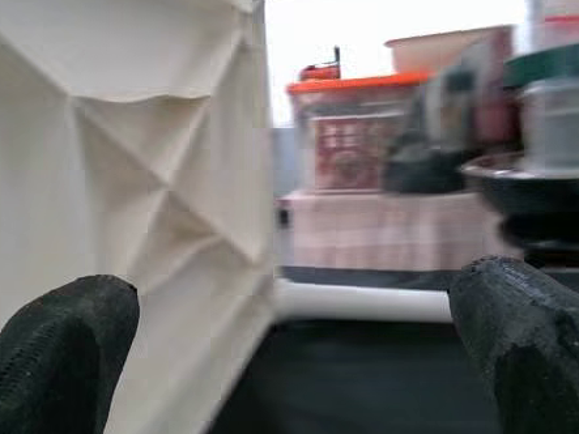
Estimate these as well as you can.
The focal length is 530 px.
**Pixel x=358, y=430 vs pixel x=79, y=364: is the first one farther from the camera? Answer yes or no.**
Yes

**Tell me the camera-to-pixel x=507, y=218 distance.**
98.2 cm

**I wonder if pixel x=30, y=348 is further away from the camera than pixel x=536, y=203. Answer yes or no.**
No

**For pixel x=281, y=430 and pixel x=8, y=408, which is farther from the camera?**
Pixel x=281, y=430

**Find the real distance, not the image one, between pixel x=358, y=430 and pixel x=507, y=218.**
72.9 cm

